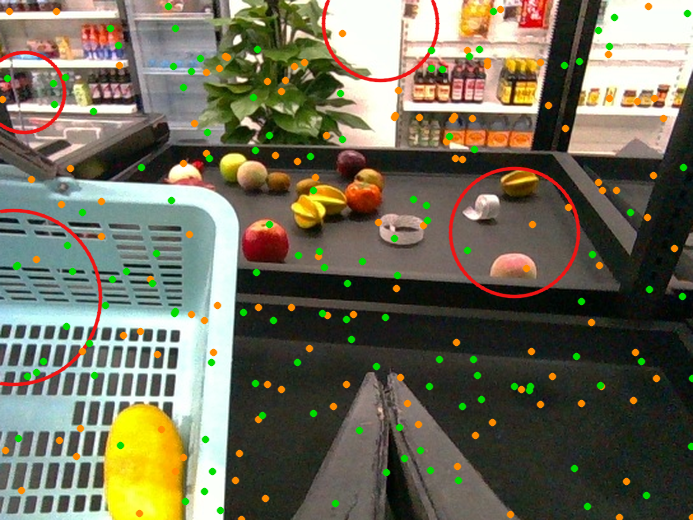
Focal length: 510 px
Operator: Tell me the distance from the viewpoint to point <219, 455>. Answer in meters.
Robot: 0.293 metres
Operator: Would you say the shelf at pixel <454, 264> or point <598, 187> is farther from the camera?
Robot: point <598, 187>
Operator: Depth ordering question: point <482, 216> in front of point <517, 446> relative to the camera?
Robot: no
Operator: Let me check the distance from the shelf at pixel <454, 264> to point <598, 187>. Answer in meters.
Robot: 0.444 metres
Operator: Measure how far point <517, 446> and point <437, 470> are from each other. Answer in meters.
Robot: 0.633 metres
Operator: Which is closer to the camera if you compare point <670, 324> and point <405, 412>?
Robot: point <405, 412>
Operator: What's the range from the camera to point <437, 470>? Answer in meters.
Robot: 0.071 metres
